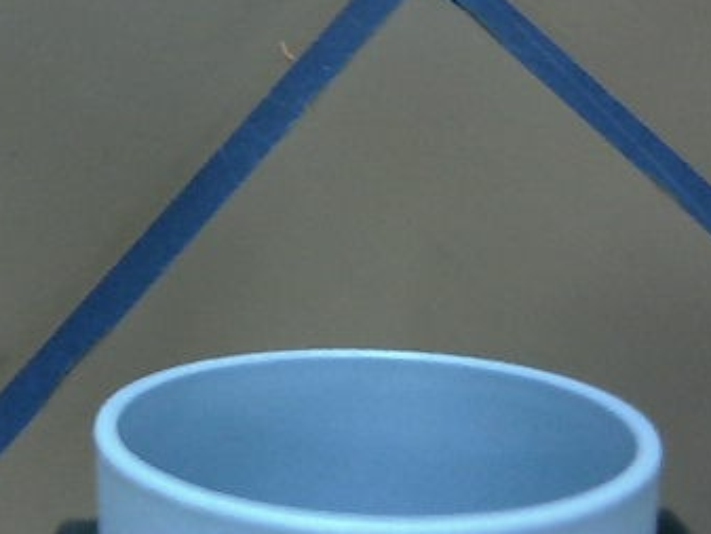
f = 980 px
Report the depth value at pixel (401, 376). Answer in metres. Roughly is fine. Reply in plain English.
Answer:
Pixel (401, 376) sits 0.18 m from the camera.
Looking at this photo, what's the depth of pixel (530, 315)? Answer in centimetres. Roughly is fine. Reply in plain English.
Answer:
The camera is separated from pixel (530, 315) by 26 cm.
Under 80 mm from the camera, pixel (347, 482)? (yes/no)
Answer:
no
